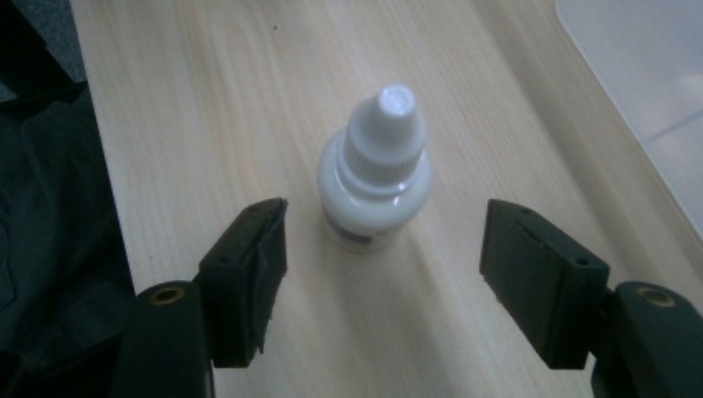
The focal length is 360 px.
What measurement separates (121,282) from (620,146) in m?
0.25

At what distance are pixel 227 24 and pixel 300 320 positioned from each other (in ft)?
0.45

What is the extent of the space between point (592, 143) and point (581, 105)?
0.02 metres

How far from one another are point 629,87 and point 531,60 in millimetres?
46

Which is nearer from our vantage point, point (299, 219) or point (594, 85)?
point (299, 219)

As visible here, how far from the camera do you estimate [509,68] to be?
164 millimetres

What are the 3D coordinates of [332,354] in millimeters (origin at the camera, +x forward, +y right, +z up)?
(131, -7, -56)

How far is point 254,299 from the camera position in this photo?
0.07 m

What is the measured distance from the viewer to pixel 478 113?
0.16 m

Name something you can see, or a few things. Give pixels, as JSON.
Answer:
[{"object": "upright bottle", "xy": [375, 178]}]

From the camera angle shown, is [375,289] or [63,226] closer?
[375,289]

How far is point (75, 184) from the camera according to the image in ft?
0.60

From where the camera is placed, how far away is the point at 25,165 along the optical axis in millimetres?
180

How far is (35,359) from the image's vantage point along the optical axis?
0.549 feet

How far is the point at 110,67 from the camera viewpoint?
15.8cm

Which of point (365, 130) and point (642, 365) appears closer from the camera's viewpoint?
point (642, 365)

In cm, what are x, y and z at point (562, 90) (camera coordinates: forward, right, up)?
(16.2, 9.6, 4.9)

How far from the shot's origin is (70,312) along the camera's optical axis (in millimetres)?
179
